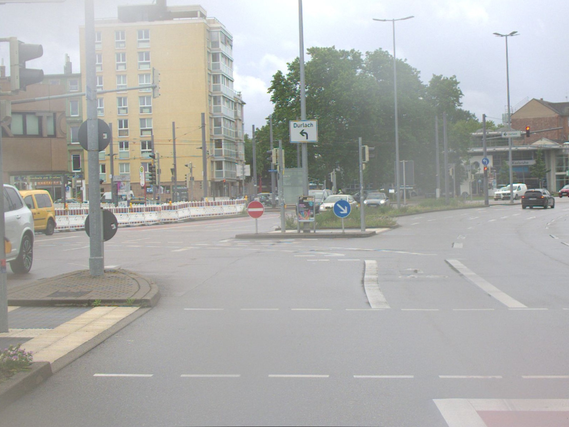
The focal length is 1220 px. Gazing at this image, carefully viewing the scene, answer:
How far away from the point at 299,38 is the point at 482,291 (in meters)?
23.6

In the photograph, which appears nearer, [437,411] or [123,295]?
[437,411]

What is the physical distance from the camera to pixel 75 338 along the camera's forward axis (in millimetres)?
12860

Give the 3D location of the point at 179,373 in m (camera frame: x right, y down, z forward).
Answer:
(-0.90, 1.36, 10.39)

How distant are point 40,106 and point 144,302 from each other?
50497 mm

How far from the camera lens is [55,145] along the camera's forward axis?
2577 inches

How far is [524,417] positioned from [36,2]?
730 centimetres

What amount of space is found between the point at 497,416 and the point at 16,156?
57.8m

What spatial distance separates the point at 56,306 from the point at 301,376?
6.66 meters

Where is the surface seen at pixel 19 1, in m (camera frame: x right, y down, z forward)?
(-2.84, -2.26, 13.05)

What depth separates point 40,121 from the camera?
214ft

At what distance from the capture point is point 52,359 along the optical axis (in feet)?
36.5

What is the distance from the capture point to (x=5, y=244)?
21.8 meters

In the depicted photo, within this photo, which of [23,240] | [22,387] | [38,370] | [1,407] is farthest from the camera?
[23,240]

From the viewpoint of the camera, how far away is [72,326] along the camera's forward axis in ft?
45.5

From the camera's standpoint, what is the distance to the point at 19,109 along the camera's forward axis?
64.1 meters

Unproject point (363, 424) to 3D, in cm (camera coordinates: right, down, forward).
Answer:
(52, 139, 811)

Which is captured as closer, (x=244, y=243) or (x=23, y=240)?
(x=23, y=240)

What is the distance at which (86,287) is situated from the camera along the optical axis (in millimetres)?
18368

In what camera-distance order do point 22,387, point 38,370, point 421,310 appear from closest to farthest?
point 22,387 < point 38,370 < point 421,310

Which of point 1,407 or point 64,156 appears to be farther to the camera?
point 64,156

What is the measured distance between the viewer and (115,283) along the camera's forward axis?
19006mm

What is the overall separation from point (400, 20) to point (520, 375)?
221 ft
